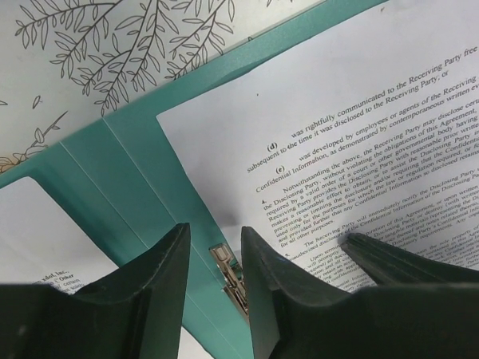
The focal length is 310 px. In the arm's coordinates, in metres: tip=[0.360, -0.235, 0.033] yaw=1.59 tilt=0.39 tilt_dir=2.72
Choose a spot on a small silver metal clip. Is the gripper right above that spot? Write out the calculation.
Small silver metal clip: at (229, 266)
Going straight down, the gripper lands at: (210, 218)
Gap right in the image ≈ 0.009 m
Gap up in the image ≈ -0.031 m
Image right, in the arm's axes = (cos(yaw), sin(yaw)) = (cos(1.59), sin(1.59)) = (-0.019, 1.000)
Image up, in the arm's axes = (-sin(yaw), cos(yaw)) = (-1.000, -0.019)
Move = gap right * image right + gap up * image up = 0.009 * (-0.019, 1.000) + (-0.031) * (-1.000, -0.019) = (0.031, 0.010) m
New position = tip + move = (0.360, -0.235) + (0.031, 0.010) = (0.391, -0.225) m
Distance to move = sqrt(0.031^2 + 0.010^2) = 0.033 m
Lined up (within 0.02 m)? 0.033 >= 0.02, so no
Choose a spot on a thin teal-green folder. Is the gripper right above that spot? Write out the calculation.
Thin teal-green folder: at (116, 175)
Going straight down, the gripper lands at: (210, 218)
Gap right in the image ≈ -0.042 m
Gap up in the image ≈ 0.027 m
Image right, in the arm's axes = (cos(yaw), sin(yaw)) = (cos(1.59), sin(1.59)) = (-0.019, 1.000)
Image up, in the arm's axes = (-sin(yaw), cos(yaw)) = (-1.000, -0.019)
Move = gap right * image right + gap up * image up = -0.042 * (-0.019, 1.000) + 0.027 * (-1.000, -0.019) = (-0.026, -0.043) m
New position = tip + move = (0.360, -0.235) + (-0.026, -0.043) = (0.334, -0.278) m
Distance to move = sqrt((-0.026)^2 + (-0.043)^2) = 0.050 m
Lined up (within 0.02 m)? 0.050 >= 0.02, so no
